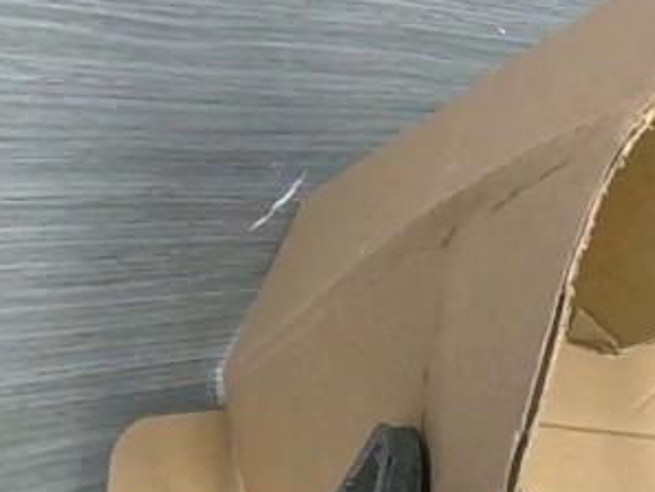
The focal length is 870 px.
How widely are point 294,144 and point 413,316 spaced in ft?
0.457

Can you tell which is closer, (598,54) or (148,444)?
(598,54)

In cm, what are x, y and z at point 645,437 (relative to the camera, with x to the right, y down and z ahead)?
(10.7, 6.4, 27.6)

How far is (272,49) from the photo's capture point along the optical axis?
0.277 meters

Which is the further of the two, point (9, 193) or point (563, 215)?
point (9, 193)

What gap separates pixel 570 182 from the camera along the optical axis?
0.110 metres

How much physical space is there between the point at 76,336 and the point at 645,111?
0.572ft

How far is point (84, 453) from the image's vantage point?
0.763 ft

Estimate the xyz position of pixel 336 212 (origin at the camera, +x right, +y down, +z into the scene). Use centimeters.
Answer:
(0.3, -0.8, 22.8)

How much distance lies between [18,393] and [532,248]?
0.161 metres

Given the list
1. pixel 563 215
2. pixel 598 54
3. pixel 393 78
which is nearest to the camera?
pixel 563 215

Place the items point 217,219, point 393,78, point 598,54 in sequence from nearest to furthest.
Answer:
point 598,54, point 217,219, point 393,78

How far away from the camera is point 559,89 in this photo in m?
0.135

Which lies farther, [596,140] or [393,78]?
[393,78]

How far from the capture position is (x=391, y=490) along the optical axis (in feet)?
0.360

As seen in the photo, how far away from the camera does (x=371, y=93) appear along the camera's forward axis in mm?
290

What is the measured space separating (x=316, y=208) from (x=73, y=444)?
0.090 meters

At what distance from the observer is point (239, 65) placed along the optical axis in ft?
0.891

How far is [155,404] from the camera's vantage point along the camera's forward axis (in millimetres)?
243

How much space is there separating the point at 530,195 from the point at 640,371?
0.608 feet

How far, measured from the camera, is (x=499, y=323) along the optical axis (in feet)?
0.373

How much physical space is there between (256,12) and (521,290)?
188mm

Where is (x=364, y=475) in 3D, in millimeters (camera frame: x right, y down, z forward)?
(5, 32, 117)
